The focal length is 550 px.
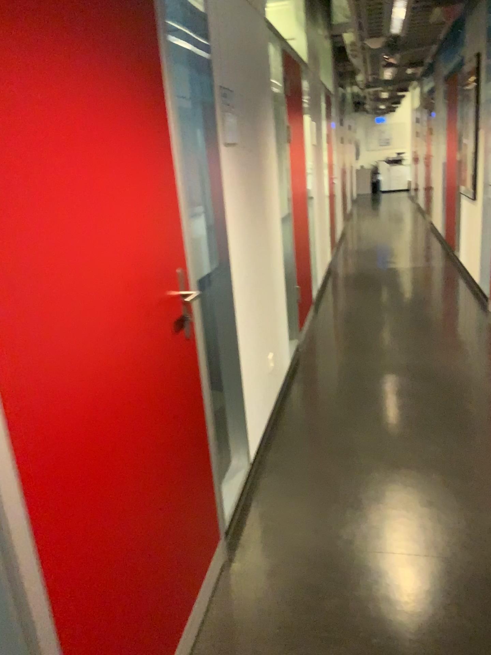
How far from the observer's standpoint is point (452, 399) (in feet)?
10.5

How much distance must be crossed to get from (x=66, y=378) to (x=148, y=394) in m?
0.37

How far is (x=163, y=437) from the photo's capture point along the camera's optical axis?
149cm

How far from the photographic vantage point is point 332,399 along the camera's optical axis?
331 cm

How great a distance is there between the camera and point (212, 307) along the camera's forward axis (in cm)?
206

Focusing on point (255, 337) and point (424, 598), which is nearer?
point (424, 598)

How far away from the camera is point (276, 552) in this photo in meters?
2.07

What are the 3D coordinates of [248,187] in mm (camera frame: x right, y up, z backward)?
(17, 624, -2551)

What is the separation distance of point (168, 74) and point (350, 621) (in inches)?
71.0

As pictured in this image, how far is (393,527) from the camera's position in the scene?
215 cm

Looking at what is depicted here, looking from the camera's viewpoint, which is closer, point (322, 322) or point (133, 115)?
point (133, 115)

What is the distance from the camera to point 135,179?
1345 millimetres

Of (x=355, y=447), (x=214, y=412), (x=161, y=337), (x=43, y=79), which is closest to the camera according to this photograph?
(x=43, y=79)

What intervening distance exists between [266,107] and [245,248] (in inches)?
37.6

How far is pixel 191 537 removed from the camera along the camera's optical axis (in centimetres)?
169

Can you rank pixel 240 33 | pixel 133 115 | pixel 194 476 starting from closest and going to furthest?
pixel 133 115 → pixel 194 476 → pixel 240 33

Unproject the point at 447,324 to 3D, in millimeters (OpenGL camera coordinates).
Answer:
(1643, -38, -4414)

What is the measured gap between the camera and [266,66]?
2.94m

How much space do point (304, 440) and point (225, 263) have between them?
115 cm

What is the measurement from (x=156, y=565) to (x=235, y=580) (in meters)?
0.63

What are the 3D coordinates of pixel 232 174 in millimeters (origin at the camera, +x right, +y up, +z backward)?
(-49, 619, -2311)

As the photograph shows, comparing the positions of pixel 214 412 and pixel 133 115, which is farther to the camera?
pixel 214 412

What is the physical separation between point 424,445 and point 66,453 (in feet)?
6.99
